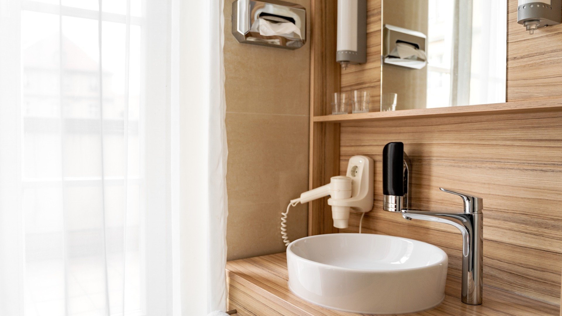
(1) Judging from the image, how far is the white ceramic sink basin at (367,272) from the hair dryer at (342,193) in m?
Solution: about 0.43 m
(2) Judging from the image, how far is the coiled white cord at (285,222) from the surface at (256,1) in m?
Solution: about 0.65 m
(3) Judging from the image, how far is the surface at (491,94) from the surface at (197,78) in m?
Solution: about 0.74 m
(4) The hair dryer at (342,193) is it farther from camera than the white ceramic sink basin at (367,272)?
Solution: yes
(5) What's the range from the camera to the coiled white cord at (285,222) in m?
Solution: about 1.70 m
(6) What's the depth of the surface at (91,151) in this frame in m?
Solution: about 1.34 m
